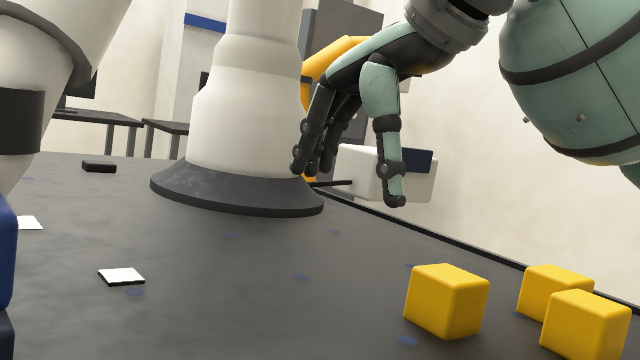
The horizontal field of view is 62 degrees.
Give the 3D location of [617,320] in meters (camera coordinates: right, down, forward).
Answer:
(0.428, 0.202, 0.767)

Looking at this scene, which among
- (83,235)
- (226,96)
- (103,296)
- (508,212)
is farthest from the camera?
(508,212)

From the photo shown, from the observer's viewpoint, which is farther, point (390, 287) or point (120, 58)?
point (120, 58)

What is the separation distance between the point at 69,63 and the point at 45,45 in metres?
0.035

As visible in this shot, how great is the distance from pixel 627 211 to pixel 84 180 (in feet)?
12.665

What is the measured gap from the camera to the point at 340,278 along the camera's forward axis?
3.263ft

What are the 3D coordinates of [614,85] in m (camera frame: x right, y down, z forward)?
(0.187, -0.060, 0.338)

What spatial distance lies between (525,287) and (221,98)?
89.5 centimetres

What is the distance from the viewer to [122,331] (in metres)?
0.651

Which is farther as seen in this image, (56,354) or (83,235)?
(83,235)

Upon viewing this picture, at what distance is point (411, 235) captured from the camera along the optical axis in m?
1.468

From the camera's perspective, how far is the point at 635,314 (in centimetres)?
108.2

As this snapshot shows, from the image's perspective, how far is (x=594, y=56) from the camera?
0.332 metres

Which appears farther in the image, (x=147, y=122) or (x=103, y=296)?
(x=147, y=122)

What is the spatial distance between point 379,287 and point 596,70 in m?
0.700

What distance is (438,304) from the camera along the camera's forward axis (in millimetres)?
787

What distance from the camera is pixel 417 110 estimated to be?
5566 millimetres

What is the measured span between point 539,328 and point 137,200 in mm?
957

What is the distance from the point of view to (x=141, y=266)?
2.894 ft

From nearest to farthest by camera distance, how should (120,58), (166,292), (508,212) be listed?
1. (166,292)
2. (508,212)
3. (120,58)

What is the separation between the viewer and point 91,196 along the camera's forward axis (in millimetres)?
1297

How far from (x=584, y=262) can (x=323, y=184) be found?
3.230m

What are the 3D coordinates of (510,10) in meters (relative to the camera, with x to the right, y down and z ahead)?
(0.138, -0.123, 0.386)
